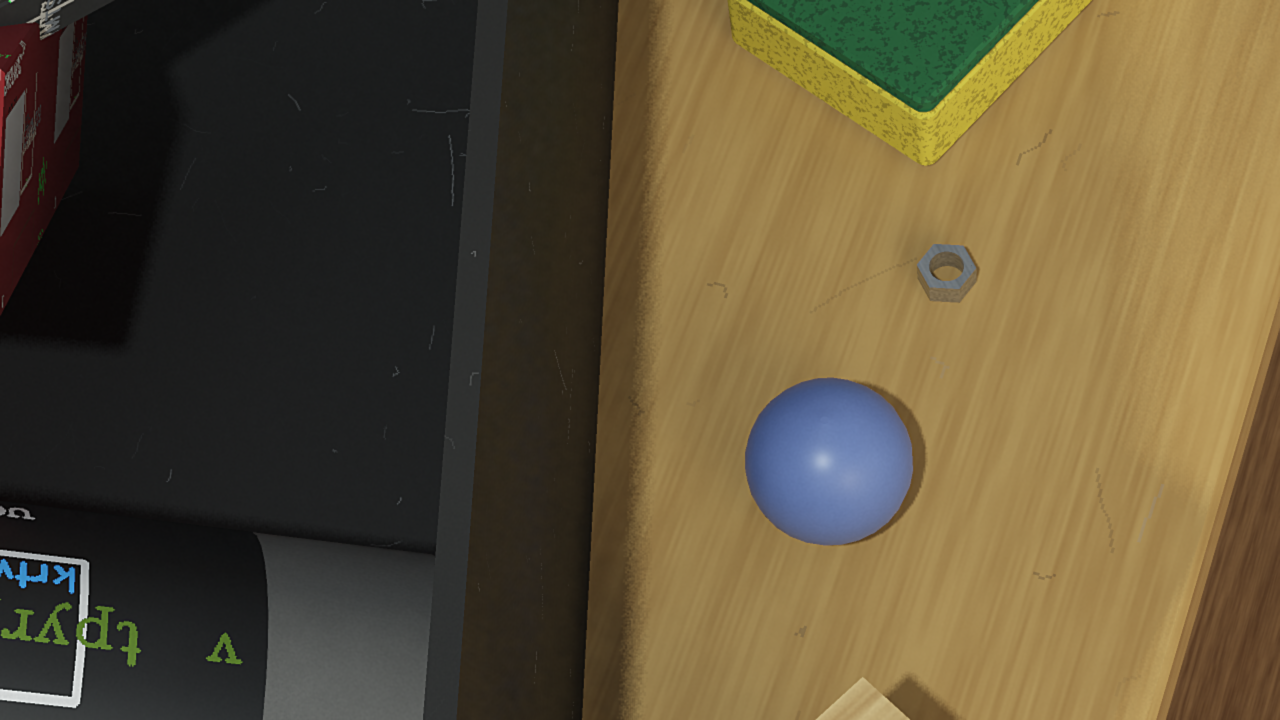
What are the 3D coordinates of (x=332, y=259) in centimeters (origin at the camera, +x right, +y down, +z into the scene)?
(-7.9, -2.6, 86.5)

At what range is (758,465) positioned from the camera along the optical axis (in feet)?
2.60

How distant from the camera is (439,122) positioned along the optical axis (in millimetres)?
883

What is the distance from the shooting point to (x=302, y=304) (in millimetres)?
859

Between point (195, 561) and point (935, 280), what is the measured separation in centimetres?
22.5

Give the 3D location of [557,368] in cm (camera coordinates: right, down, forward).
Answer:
(-1.9, 0.2, 76.1)

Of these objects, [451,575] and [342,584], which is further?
[342,584]

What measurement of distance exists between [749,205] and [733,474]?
0.257 ft

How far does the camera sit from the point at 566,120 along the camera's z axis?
0.79 m

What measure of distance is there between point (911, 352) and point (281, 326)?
6.27 inches

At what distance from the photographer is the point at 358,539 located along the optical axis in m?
0.82

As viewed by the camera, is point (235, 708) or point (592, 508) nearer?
point (235, 708)

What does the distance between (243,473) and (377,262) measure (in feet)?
0.22

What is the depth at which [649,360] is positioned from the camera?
84.4 centimetres

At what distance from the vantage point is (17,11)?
75.4 cm

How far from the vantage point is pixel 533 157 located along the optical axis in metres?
0.73

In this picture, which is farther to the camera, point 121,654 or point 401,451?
point 401,451
